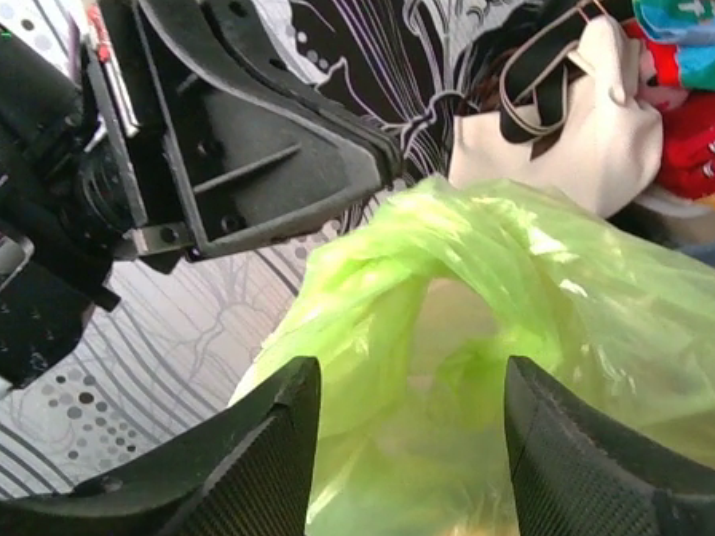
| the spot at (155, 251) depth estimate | 242 mm |
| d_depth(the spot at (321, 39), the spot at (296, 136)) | 514 mm |
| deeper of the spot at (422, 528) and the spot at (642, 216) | the spot at (642, 216) |
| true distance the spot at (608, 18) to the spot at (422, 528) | 602 mm |
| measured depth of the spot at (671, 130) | 609 mm |
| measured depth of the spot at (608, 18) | 623 mm |
